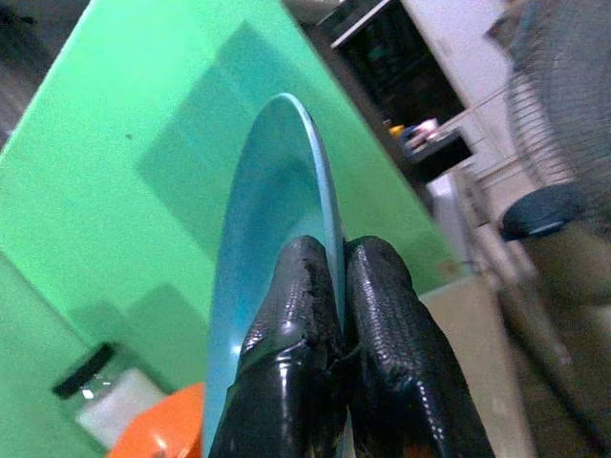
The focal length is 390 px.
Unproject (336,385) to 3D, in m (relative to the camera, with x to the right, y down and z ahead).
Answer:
(0.005, 0.026, 0.063)

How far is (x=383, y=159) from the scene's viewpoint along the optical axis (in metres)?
0.401

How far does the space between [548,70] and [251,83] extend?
354 millimetres

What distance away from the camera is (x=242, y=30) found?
0.399 meters

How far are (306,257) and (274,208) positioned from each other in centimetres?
13.2

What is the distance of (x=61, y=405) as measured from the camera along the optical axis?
0.618 meters

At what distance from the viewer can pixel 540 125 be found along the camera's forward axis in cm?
48.5

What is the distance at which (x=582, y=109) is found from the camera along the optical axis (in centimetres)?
44.8

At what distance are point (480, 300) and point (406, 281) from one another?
34.4 cm

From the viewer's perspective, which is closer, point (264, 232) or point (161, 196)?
point (264, 232)

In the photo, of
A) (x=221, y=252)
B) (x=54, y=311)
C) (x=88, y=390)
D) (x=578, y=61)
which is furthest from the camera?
(x=54, y=311)

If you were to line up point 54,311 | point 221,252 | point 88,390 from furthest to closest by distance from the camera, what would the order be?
point 54,311 > point 88,390 > point 221,252

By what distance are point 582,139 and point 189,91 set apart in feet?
1.522

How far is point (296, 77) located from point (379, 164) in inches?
4.88

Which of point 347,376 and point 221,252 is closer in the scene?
point 347,376

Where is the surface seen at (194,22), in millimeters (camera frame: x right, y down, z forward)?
(-119, -216, 412)

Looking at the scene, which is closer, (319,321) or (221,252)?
(319,321)

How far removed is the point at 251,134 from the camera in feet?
0.659

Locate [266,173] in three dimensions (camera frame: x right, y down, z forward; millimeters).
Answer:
(-21, -28, 211)

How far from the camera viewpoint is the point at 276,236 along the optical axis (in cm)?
21.4

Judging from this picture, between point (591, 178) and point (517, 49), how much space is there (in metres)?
0.182

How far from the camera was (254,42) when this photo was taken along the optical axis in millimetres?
399

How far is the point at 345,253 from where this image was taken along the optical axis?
8.8 centimetres
